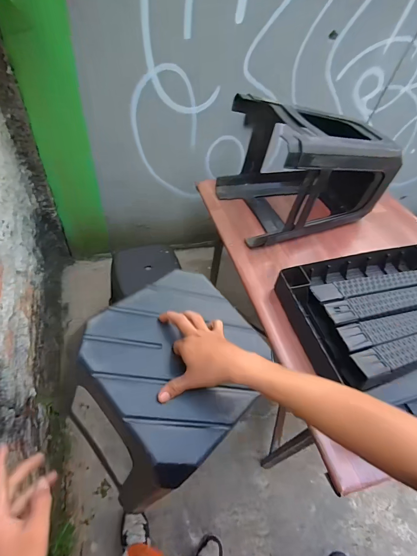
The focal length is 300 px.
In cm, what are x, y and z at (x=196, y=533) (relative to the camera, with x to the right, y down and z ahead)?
(-4.3, 93.3, 108.7)

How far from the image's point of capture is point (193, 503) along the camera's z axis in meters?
1.129

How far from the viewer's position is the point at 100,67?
1109 mm

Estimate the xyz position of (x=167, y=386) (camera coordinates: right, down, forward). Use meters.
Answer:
(-0.057, 0.152, 0.417)

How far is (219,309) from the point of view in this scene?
0.533 m

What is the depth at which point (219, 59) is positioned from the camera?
118.4cm

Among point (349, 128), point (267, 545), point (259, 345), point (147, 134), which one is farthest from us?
point (147, 134)

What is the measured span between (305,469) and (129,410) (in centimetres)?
115.6

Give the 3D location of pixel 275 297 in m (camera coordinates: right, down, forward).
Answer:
(0.191, 0.057, 0.856)

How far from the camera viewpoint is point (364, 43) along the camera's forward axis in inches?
50.49

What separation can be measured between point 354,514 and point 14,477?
1.313m

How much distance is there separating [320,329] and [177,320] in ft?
1.544

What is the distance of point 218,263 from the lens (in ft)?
4.798

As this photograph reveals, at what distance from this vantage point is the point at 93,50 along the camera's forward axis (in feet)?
3.494

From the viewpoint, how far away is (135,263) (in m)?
1.250

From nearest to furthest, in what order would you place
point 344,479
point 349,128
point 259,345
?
point 259,345 → point 344,479 → point 349,128

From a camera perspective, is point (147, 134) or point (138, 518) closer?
point (138, 518)

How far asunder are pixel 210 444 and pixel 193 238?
4.927ft

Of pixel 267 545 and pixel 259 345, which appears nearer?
pixel 259 345

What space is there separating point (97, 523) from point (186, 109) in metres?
1.647

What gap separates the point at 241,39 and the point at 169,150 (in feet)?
1.694

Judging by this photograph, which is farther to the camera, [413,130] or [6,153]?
[413,130]

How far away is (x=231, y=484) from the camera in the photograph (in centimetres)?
118.2
